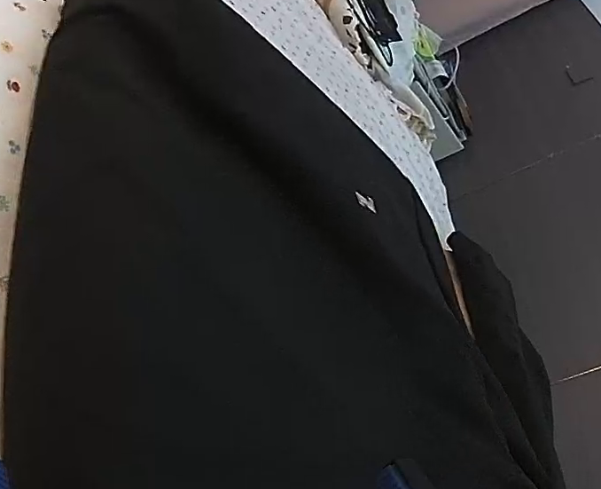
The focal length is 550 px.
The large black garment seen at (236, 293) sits 19 centimeters from the camera.
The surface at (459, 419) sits 24 centimeters from the camera.
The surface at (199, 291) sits 18 centimeters from the camera.
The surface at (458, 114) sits 176 centimeters from the camera.
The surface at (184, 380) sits 16 centimeters from the camera.
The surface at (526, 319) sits 155 centimeters from the camera.
